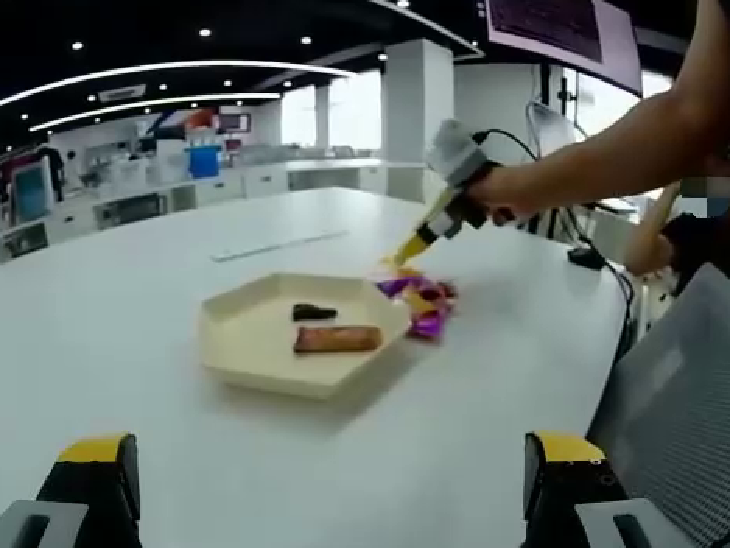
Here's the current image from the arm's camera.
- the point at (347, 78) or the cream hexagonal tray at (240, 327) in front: The cream hexagonal tray at (240, 327)
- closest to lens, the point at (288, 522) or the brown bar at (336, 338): The point at (288, 522)
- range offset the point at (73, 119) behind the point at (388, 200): 288cm
